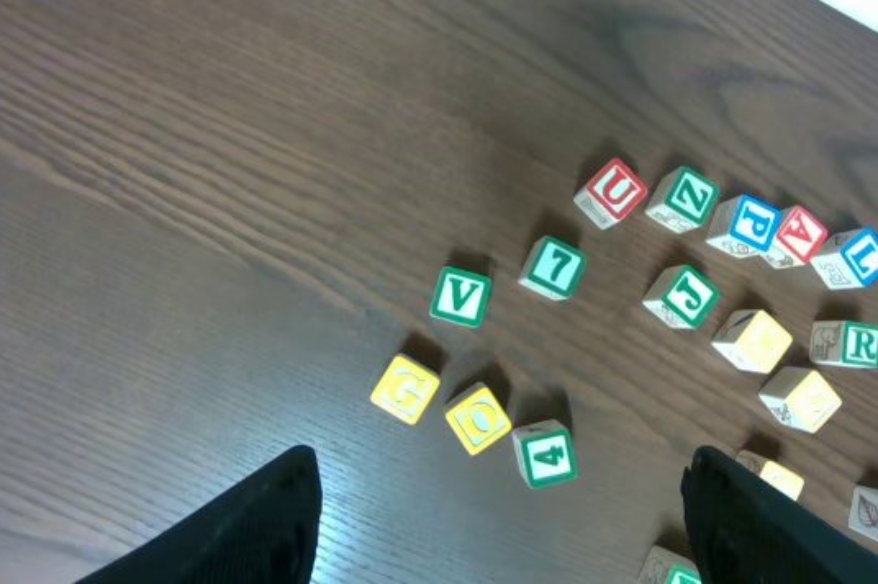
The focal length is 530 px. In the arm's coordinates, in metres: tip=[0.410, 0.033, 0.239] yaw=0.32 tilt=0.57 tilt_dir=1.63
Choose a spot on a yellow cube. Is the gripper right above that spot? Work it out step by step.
Yellow cube: at (408, 385)
Spot straight below the gripper: (435, 381)
Gap right in the picture ≈ -0.014 m
Gap up in the picture ≈ -0.002 m
Picture right, in the arm's axes = (cos(yaw), sin(yaw)) = (cos(0.32), sin(0.32)) = (0.949, 0.315)
Picture up, in the arm's axes = (-sin(yaw), cos(yaw)) = (-0.315, 0.949)
Move = gap right * picture right + gap up * picture up = -0.014 * (0.949, 0.315) + (-0.002) * (-0.315, 0.949) = (-0.013, -0.006) m
Target = tip + move = (0.410, 0.033) + (-0.013, -0.006) = (0.397, 0.027) m
Distance to move = sqrt((-0.013)^2 + (-0.006)^2) = 0.014 m
Lined up (within 0.02 m)? 0.014 < 0.02, so yes
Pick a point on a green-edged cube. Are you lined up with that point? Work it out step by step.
Green-edged cube: at (464, 288)
Spot straight below the gripper: (435, 381)
Gap right in the picture ≈ 0.017 m
Gap up in the picture ≈ 0.054 m
Picture right, in the arm's axes = (cos(yaw), sin(yaw)) = (cos(0.32), sin(0.32)) = (0.949, 0.315)
Picture up, in the arm's axes = (-sin(yaw), cos(yaw)) = (-0.315, 0.949)
Move = gap right * picture right + gap up * picture up = 0.017 * (0.949, 0.315) + 0.054 * (-0.315, 0.949) = (-0.001, 0.057) m
Target = tip + move = (0.410, 0.033) + (-0.001, 0.057) = (0.409, 0.090) m
Distance to move = sqrt((-0.001)^2 + 0.057^2) = 0.057 m
Lined up (within 0.02 m)? 0.057 >= 0.02, so no
